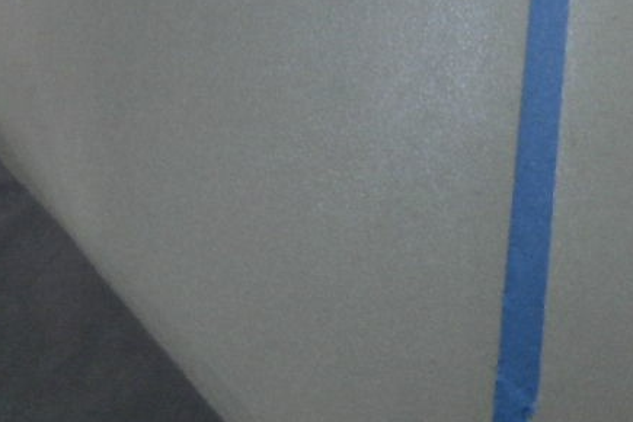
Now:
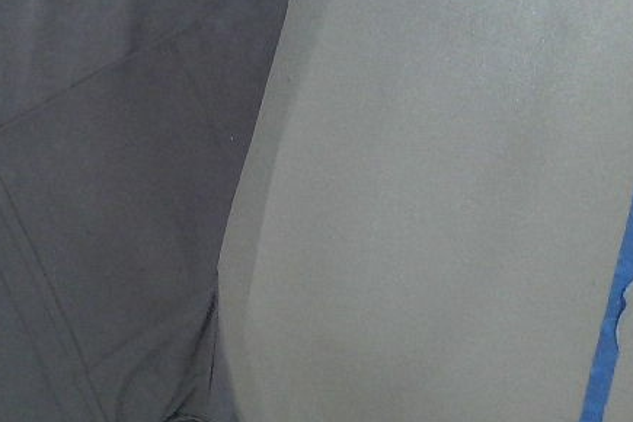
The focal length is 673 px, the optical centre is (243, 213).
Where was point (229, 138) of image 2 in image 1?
out of view
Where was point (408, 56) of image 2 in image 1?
[76, 154]
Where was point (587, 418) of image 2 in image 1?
out of view
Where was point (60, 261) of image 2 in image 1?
out of view
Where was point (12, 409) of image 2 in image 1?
out of view
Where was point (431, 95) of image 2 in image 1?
[119, 222]
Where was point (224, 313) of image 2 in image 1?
out of view
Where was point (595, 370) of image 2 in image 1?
out of view
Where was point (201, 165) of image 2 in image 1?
out of view
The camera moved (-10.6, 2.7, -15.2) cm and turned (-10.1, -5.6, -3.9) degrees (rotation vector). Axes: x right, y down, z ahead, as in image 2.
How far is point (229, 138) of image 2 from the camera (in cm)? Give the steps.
In image 1: out of view, so can't triangulate
Estimated depth ≈ 34.3 cm
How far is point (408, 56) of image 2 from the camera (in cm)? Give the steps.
In image 1: (76, 154)
Lens distortion: small
With the camera's turn undone = (76, 154) rotated by (10.1, 5.6, 3.9) degrees = (149, 24)
Disparity in x = 149 − 408 = -259 px
Pixels from centre = 149 − 243 = -94 px
Depth = (focal length × move right − pixels from centre × move ahead) ÷ disparity = (673 × (-10.6) − (-94) × (-15.2)) ÷ (-259) = (-7133.8 − 1428.8) ÷ (-259) = -8562.6 ÷ (-259) = 33.1 cm
